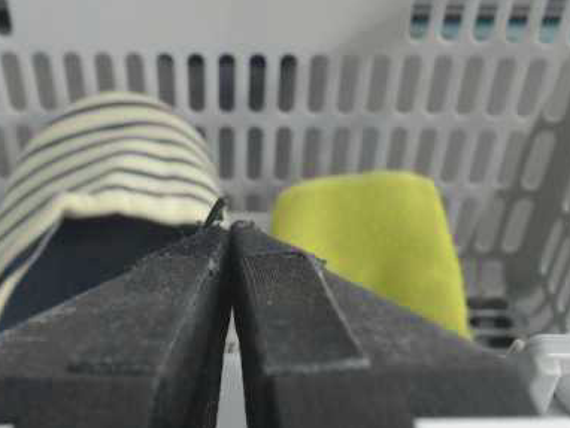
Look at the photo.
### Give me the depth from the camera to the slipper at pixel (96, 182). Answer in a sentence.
In this image, the depth of the slipper at pixel (96, 182) is roughly 16.1 inches.

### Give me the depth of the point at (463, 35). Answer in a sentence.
In this image, the depth of the point at (463, 35) is roughly 19.5 inches.

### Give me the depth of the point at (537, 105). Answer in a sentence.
In this image, the depth of the point at (537, 105) is roughly 20.5 inches.

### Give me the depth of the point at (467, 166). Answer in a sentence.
In this image, the depth of the point at (467, 166) is roughly 21.2 inches.

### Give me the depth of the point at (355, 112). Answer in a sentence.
In this image, the depth of the point at (355, 112) is roughly 20.4 inches.

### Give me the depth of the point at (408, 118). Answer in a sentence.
In this image, the depth of the point at (408, 118) is roughly 20.5 inches.

